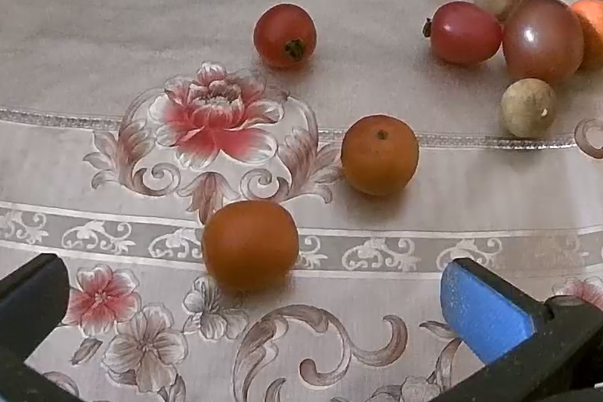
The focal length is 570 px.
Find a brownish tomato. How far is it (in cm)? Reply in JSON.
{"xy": [251, 245], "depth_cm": 18.6}
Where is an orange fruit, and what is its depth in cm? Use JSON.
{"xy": [379, 154], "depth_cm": 21.0}
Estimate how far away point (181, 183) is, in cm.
22.8
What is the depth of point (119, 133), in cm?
24.4
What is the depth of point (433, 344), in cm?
18.5
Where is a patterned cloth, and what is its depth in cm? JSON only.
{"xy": [85, 99], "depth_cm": 25.5}
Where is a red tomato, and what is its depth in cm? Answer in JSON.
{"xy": [464, 34], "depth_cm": 24.9}
